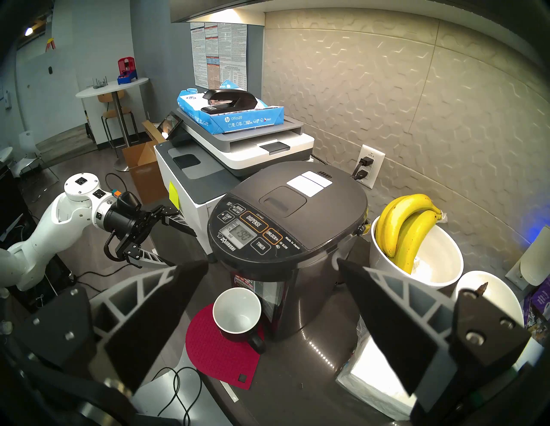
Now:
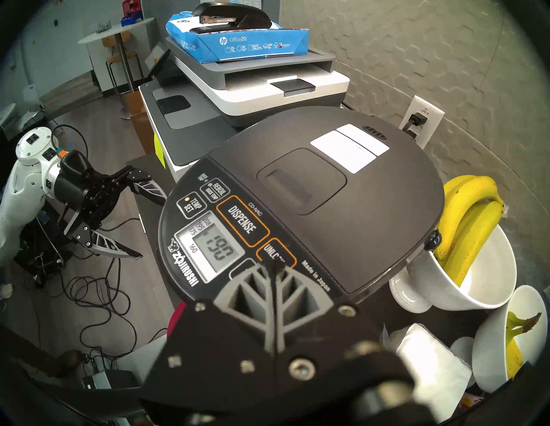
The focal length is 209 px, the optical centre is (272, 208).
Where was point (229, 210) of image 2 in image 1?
[247, 218]
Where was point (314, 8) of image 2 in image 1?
[287, 84]
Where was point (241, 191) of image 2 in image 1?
[251, 208]
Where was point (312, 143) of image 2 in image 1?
[287, 183]
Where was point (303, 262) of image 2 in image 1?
[286, 237]
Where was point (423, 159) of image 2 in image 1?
[355, 186]
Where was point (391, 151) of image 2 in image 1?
[333, 184]
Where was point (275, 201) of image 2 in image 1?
[270, 212]
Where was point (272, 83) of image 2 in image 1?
[260, 146]
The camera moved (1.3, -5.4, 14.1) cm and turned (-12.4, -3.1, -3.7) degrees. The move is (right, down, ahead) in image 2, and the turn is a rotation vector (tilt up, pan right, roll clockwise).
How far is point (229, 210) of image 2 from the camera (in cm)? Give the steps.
Match in image 1: (247, 218)
Lens distortion: small
Corrected for the turn = (247, 218) rotated by (12.4, 3.1, 3.7) degrees = (259, 171)
Shift in y = 171 − 210 = -39 px
Pixels from centre = 171 − 208 = -37 px
Depth = (focal length × move down − pixels from centre × move ahead) / shift = (209 × (-5.4) − (-37) × 14.1) / (-39) = (-1128.6 − (-521.7)) / (-39) = -606.9 / (-39) = 15.6 cm
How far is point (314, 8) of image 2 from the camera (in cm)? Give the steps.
Match in image 1: (287, 84)
Lens distortion: too large to triangulate
Depth by eye ≈ 48.5 cm
